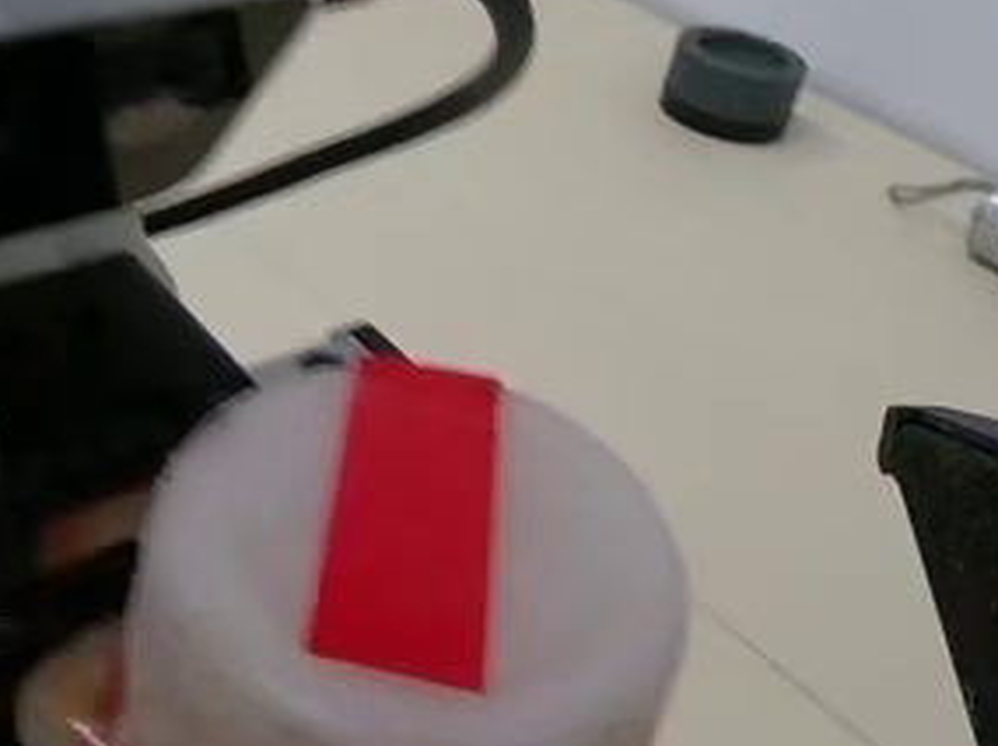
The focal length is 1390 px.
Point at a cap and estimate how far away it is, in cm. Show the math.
Pixel: (414, 572)
Opposite edges: (135, 596), (655, 726)
Apparent span = √((655 − 135)² + (726 − 596)²) = 536 px
Actual span ≈ 3.8 cm
Depth = focal length × actual span ÷ apparent span = 1390 × 3.8 ÷ 536 = 9.9 cm
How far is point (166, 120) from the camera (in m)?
0.143
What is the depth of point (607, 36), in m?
0.762
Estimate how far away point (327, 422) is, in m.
0.106
